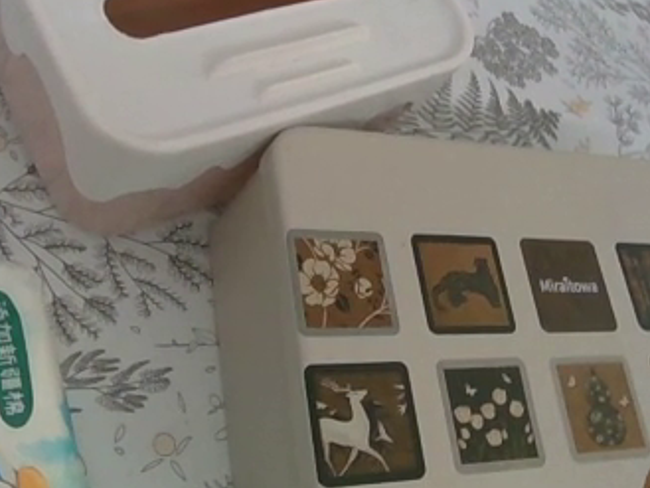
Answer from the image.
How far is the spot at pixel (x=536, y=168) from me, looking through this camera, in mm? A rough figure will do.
approx. 343 millimeters
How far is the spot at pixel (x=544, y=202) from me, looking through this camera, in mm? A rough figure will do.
approx. 337 millimeters
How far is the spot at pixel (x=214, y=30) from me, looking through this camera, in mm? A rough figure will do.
approx. 294 millimeters
